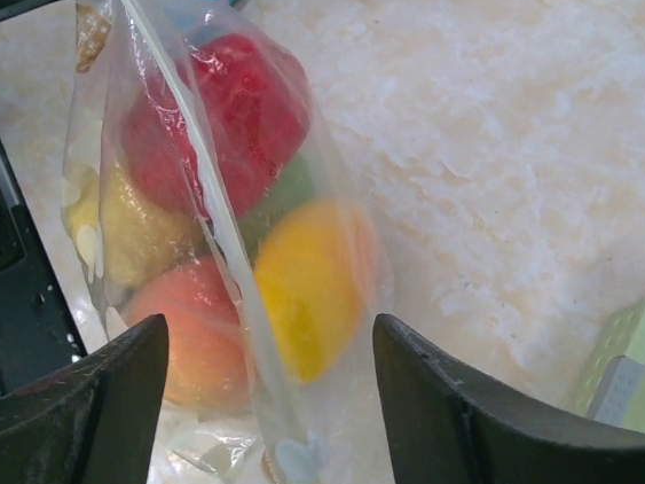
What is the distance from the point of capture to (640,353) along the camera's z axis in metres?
0.262

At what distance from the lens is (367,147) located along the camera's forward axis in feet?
1.318

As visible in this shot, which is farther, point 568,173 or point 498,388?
point 568,173

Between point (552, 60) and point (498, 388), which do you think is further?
point (552, 60)

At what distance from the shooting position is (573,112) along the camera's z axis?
40.7 centimetres

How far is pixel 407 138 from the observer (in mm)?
403

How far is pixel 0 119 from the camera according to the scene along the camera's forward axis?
0.422 m

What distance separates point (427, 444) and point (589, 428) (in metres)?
0.033

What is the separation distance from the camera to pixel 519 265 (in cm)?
36.6

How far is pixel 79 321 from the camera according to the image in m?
0.360

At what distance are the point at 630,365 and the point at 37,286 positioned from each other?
0.395 metres

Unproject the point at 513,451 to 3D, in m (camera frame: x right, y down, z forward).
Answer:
(0.024, 0.027, 0.064)

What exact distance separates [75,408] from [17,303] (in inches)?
13.66

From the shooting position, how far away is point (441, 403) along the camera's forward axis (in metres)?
0.090

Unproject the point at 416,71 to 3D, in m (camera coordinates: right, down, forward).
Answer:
(0.077, -0.142, 0.424)

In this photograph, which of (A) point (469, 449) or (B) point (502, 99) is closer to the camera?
(A) point (469, 449)

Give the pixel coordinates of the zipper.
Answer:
[193, 150]

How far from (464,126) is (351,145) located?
0.299ft
